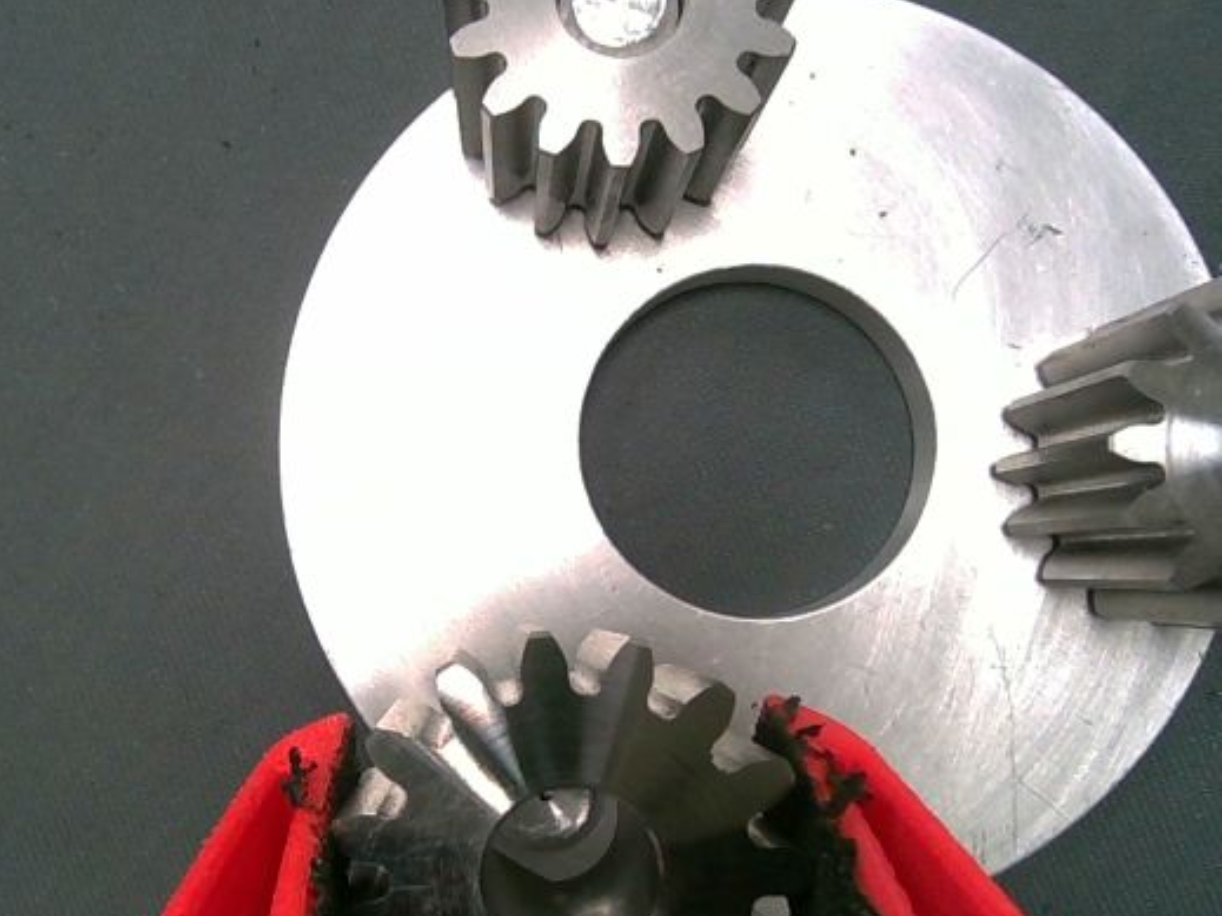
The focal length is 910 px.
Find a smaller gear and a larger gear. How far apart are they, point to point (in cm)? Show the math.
Smaller gear: at (1119, 469), depth ≈ 11.0 cm
Larger gear: at (613, 76), depth ≈ 10.6 cm
Offset in the image plane ≈ 7.8 cm
Depth offset = 11.0 - 10.6 = 0.4 cm
Distance = √(offset in the image plane² + depth offset²) = √(7.8² + 0.4²) = 7.8 cm
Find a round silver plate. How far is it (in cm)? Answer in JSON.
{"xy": [921, 182], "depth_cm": 13.2}
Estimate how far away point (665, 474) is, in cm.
13.6
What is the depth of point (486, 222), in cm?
13.2
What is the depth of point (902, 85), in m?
0.133
